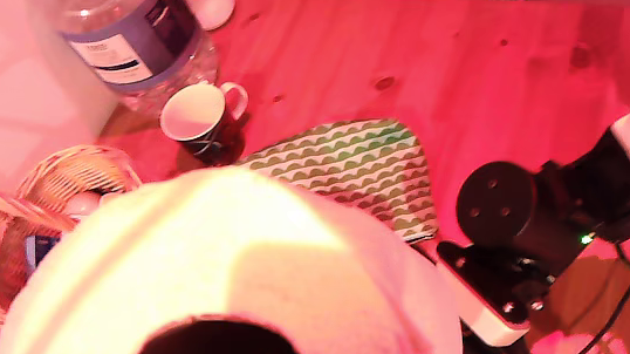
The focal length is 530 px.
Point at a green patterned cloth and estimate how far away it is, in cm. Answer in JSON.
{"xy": [367, 164], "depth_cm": 60.6}
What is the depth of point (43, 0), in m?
0.579
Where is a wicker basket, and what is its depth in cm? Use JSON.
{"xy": [73, 170], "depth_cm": 61.3}
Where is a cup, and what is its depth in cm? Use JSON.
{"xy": [198, 117], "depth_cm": 65.0}
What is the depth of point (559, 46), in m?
0.644
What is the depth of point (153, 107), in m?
0.725
